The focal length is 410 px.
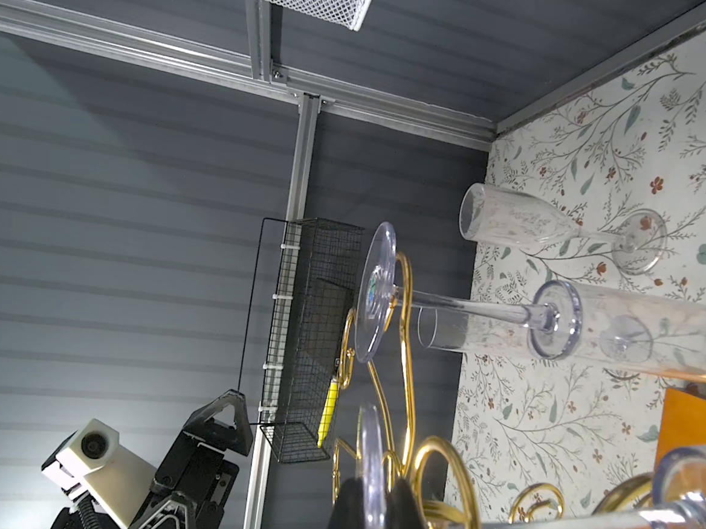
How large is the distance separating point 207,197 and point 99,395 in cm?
37.6

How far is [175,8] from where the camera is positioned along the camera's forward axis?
634 mm

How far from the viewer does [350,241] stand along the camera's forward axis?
0.805m

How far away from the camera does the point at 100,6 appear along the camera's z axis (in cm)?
66.7

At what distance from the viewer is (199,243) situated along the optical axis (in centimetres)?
76.7

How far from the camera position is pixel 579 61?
0.572 m

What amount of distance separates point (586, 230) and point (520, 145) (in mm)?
242

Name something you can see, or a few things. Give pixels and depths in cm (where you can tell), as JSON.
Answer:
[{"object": "stem", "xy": [572, 526]}, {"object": "thin disc", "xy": [370, 457], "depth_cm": 9.7}]

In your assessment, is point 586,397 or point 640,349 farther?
point 586,397

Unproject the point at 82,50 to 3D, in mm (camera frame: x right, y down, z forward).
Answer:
(-458, -342, 728)

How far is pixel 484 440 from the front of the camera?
695 millimetres

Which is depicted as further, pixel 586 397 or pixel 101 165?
pixel 101 165

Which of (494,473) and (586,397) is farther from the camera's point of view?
(494,473)

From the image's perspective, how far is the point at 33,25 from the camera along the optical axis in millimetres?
697

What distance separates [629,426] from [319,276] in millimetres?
537

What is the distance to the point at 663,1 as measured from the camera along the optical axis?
0.437 meters

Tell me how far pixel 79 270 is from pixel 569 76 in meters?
0.865

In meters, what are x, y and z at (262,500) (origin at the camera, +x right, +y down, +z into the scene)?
(-0.171, 0.422, 0.779)
